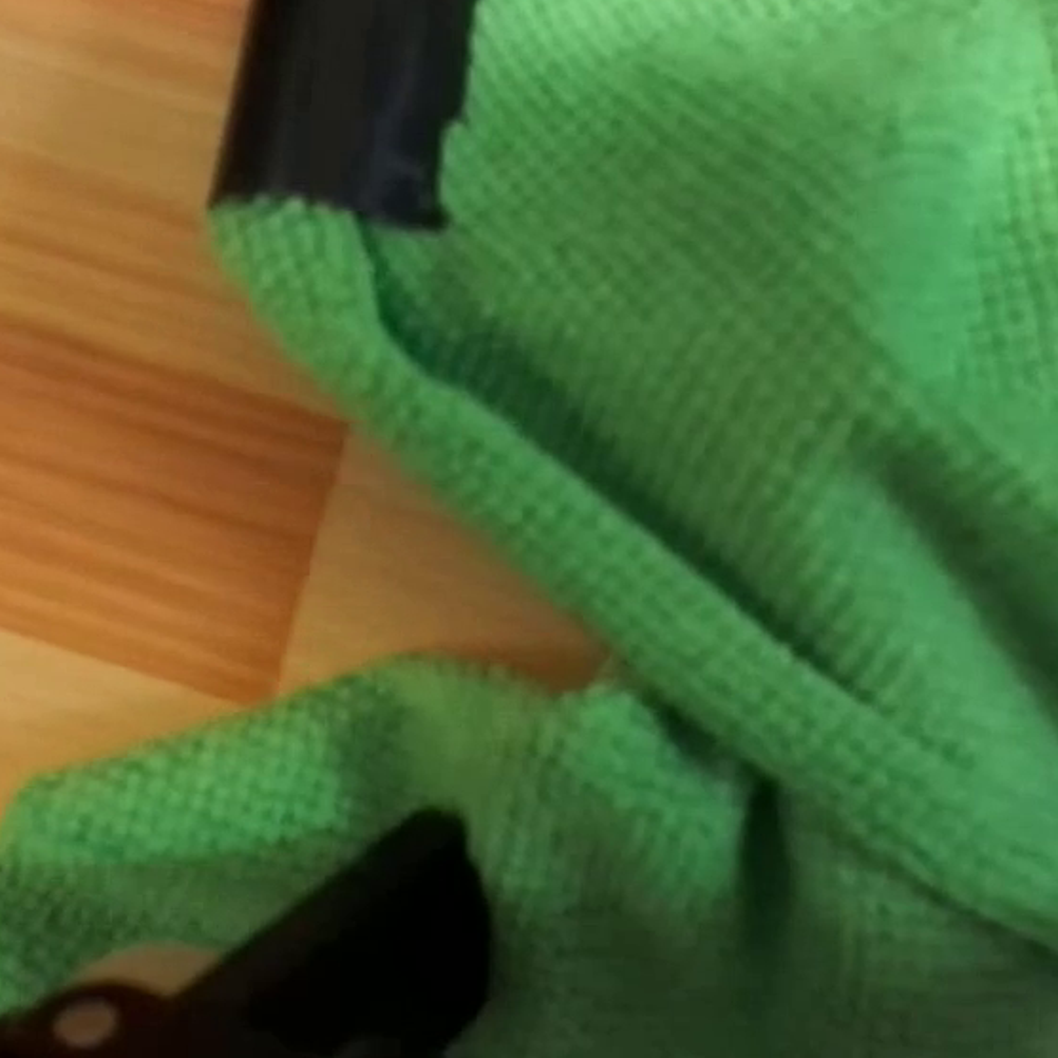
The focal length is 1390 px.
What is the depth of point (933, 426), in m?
0.126
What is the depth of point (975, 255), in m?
0.130
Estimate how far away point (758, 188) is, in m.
0.129
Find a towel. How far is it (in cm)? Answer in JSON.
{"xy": [996, 333], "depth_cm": 13.1}
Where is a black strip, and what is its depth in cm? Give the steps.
Position in the image: (354, 54)
Opposite edges: (244, 55), (464, 86)
Apparent size = √((464 − 244)² + (86 − 55)²) = 222 px
True size ≈ 2.1 cm
Depth = focal length × true size ÷ apparent size = 1390 × 2.1 ÷ 222 = 13.1 cm
